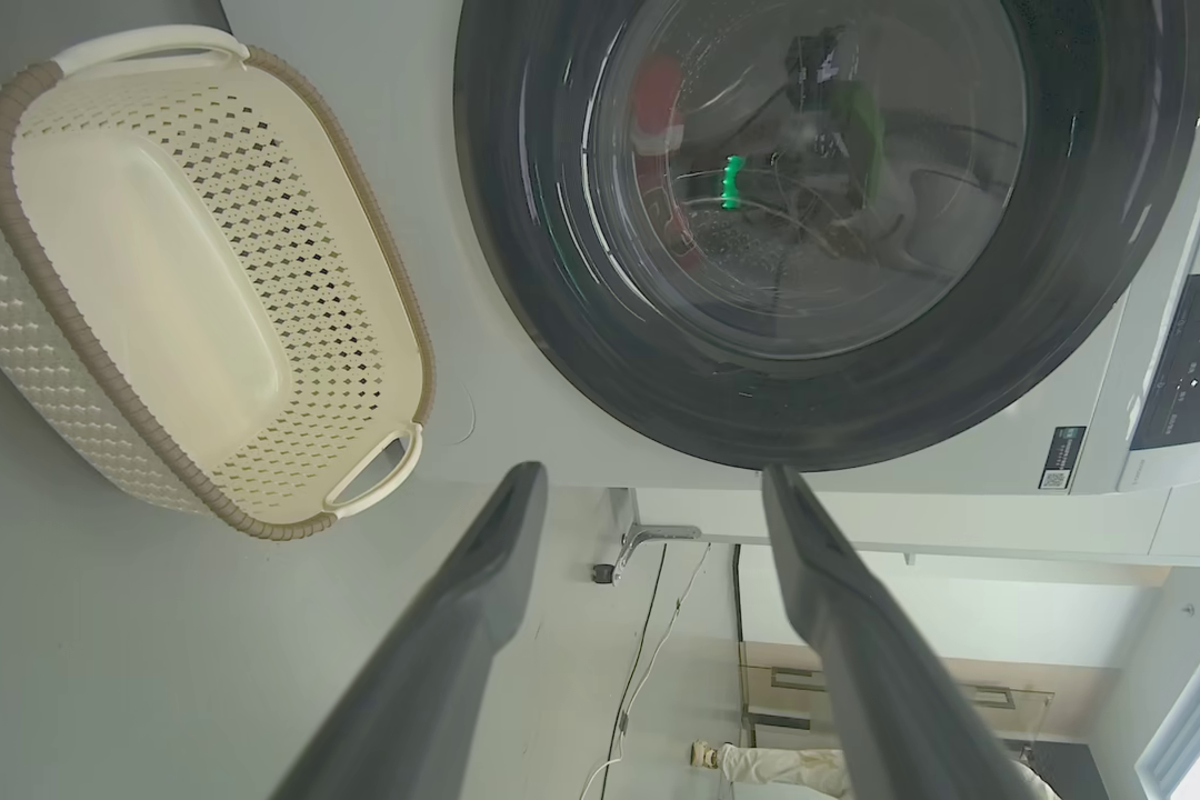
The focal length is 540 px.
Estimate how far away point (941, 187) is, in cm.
38.2
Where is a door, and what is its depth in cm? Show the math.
Position in the image: (1087, 278)
Endpoints: (478, 236), (1157, 236)
Span in pixels = 1157 - 478 = 679 px
Physical span: about 43.6 cm
Distance = focal length * physical span / span in pixels = 540 * 43.6 / 679 = 34.7 cm
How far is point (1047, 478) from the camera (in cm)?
43.4
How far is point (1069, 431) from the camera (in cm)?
40.3
